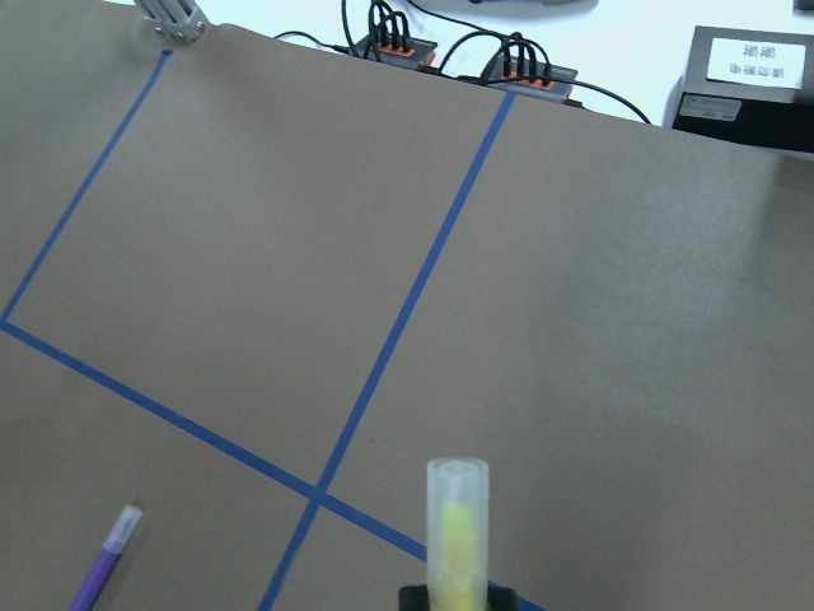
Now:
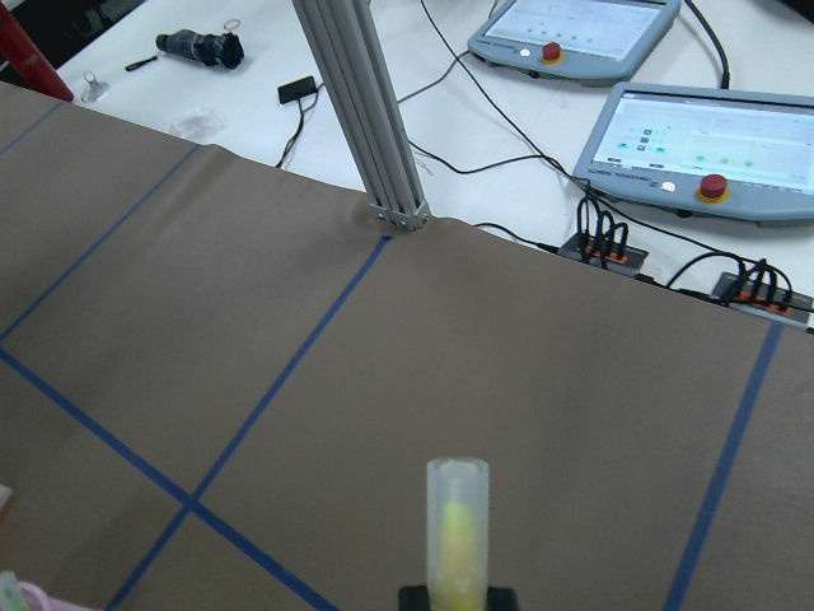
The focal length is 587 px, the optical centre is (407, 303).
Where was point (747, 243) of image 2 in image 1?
[530, 24]
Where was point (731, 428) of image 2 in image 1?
[460, 194]
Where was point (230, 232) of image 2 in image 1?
[18, 67]
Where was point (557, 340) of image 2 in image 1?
[320, 135]
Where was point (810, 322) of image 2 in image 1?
[572, 94]
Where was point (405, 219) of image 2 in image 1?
[180, 30]
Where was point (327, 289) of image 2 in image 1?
[113, 113]
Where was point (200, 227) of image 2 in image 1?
out of view
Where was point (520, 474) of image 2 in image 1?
[281, 259]
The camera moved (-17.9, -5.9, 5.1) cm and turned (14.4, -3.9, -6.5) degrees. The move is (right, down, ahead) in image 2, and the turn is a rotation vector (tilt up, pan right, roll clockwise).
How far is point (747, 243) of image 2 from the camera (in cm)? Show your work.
Match in image 1: (530, 24)
Lens distortion: small
With the camera's turn undone = (530, 24) rotated by (-14.4, 3.9, 6.5) degrees = (582, 202)
Disparity in x = 582 − 747 = -165 px
Pixels from centre = 582 − 407 = 175 px
Depth = (focal length × move right − pixels from centre × move ahead) ÷ disparity = (587 × (-17.9) − 175 × 5.1) ÷ (-165) = (-10507.3 − 892.5) ÷ (-165) = -11399.8 ÷ (-165) = 69.1 cm
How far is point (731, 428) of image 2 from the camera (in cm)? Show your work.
Match in image 1: (460, 194)
Lens distortion: small
With the camera's turn undone = (460, 194) rotated by (-14.4, 3.9, 6.5) degrees = (503, 351)
Disparity in x = 503 − 731 = -228 px
Pixels from centre = 503 − 407 = 96 px
Depth = (focal length × move right − pixels from centre × move ahead) ÷ disparity = (587 × (-17.9) − 96 × 5.1) ÷ (-228) = (-10507.3 − 489.6) ÷ (-228) = -10996.9 ÷ (-228) = 48.2 cm
